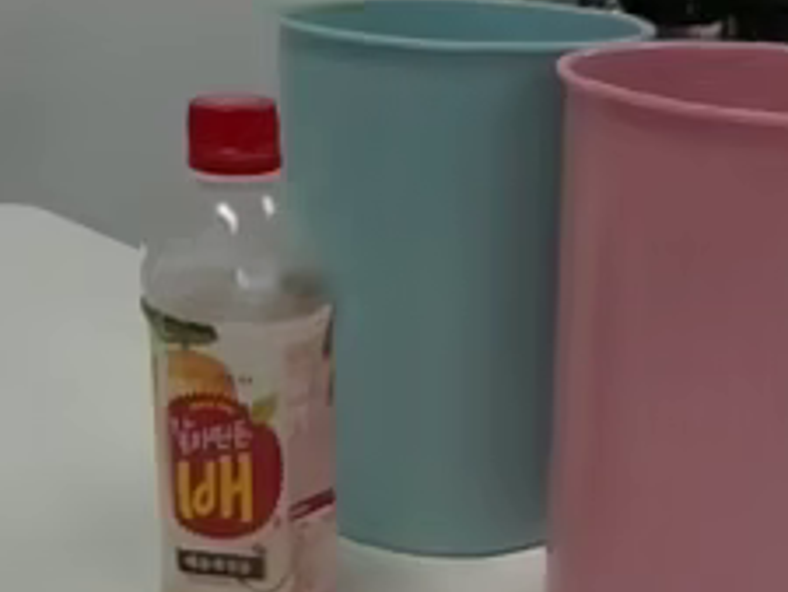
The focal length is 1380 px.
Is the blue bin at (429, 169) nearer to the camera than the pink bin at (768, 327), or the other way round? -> the pink bin
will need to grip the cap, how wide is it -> around 1.1 inches
